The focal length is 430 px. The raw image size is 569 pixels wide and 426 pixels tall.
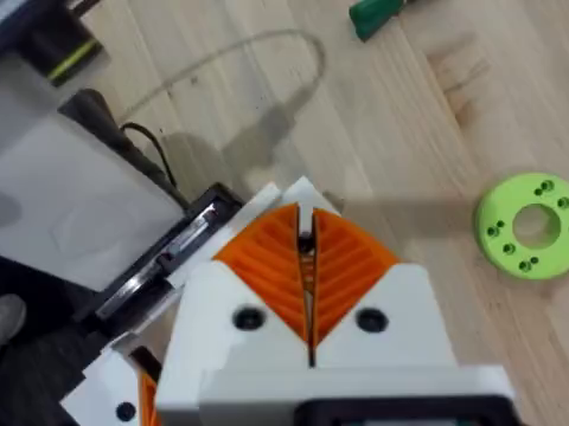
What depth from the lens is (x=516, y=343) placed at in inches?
14.62

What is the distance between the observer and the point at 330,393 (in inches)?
3.55

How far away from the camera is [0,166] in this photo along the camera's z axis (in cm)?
15.8

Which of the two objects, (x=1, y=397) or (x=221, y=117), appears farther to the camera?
(x=1, y=397)

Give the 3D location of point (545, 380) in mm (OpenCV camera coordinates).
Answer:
(226, 145, 368)

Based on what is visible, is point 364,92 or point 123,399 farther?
point 364,92

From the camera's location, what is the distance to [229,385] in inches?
3.70

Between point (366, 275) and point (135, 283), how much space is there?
133 millimetres

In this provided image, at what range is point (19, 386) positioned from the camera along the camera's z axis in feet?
4.901

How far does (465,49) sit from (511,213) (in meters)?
0.150

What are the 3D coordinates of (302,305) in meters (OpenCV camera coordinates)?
(0.005, 0.026, 0.120)

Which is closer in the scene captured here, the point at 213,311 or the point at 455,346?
the point at 213,311

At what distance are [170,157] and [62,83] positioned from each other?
0.267 m

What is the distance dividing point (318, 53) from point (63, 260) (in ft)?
0.946

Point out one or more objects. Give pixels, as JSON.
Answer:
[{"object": "green ring", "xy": [531, 225]}]

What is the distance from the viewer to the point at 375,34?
386 mm

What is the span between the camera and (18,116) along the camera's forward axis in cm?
15.1

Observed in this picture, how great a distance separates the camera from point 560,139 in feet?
1.202
